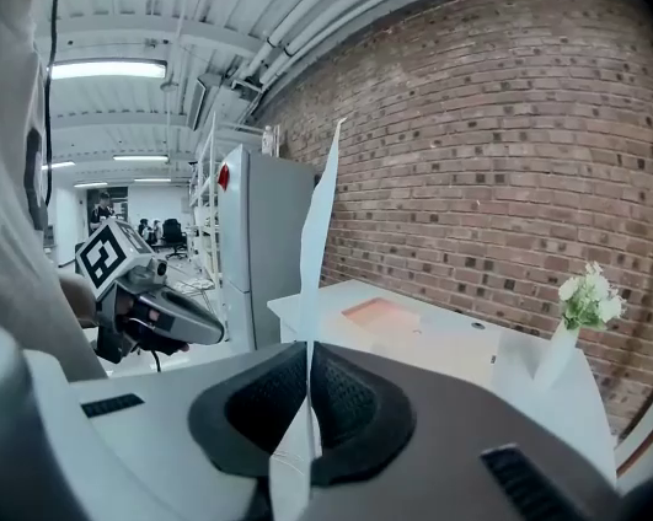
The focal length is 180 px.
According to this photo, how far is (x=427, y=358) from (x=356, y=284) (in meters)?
0.668

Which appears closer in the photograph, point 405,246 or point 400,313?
point 400,313

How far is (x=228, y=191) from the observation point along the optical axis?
105.5 cm

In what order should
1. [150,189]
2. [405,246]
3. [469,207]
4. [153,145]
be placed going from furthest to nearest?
[150,189]
[153,145]
[405,246]
[469,207]

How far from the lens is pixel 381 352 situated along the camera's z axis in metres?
0.514

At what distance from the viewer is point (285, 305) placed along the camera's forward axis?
0.804m

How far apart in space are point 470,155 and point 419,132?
0.916 ft

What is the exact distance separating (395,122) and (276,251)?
104.5 cm

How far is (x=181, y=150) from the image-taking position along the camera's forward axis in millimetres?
3582

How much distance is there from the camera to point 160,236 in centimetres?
394.4

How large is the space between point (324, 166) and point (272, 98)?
1.482m

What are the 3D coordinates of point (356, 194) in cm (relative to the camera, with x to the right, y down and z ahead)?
(19.0, -41.2, 112.9)

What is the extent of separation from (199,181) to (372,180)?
2121mm

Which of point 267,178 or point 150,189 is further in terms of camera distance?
point 150,189

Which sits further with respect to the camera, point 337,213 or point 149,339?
point 337,213

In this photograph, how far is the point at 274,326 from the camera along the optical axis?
4.098 feet

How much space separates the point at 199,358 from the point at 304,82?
2639 mm

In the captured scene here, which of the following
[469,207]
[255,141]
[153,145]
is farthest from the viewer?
[153,145]

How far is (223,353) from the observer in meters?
1.359

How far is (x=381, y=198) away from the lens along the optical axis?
1005mm

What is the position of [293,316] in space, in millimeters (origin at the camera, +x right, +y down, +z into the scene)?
(-129, 223, 715)

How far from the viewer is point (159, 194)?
374.8cm

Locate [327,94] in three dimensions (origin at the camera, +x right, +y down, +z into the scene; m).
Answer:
(0.039, -1.300, 1.153)
